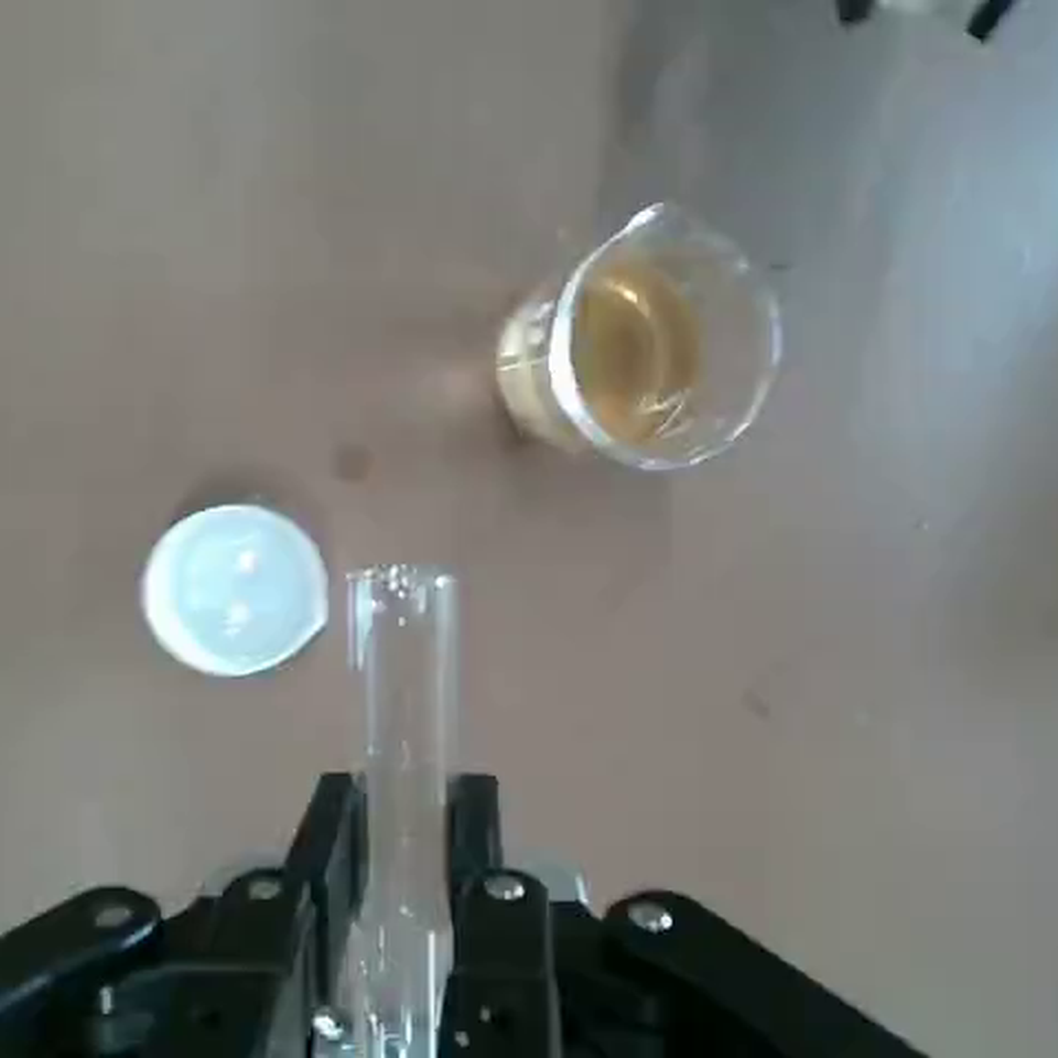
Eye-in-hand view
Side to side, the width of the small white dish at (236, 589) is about 7.0 centimetres.
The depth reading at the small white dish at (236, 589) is 33.3 centimetres.
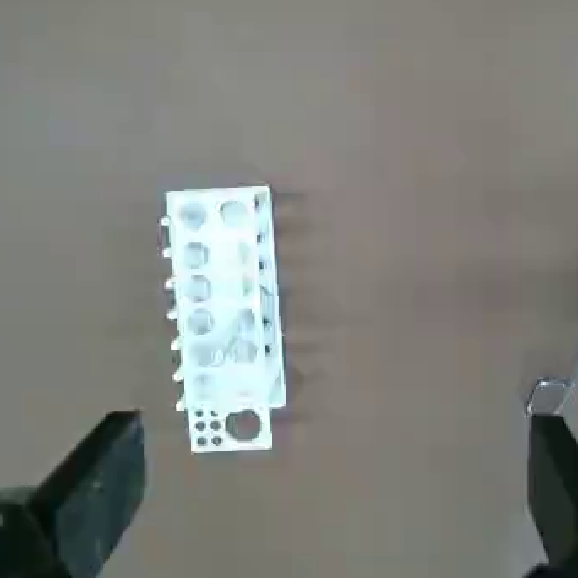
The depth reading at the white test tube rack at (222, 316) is 54.9 centimetres.
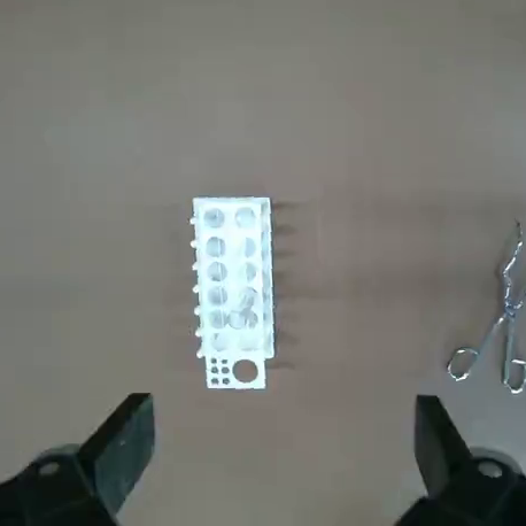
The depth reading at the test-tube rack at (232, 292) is 50.9 centimetres.
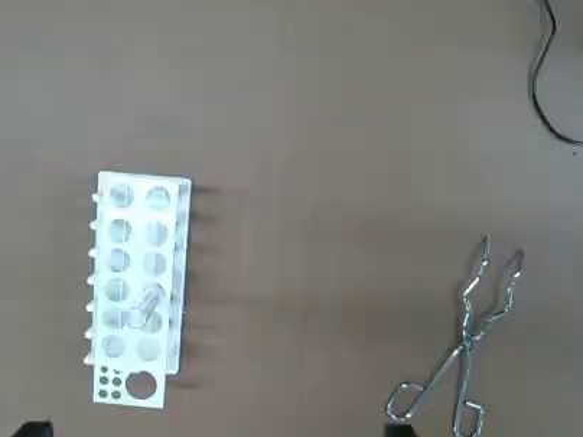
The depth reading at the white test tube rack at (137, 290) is 52.8 centimetres.
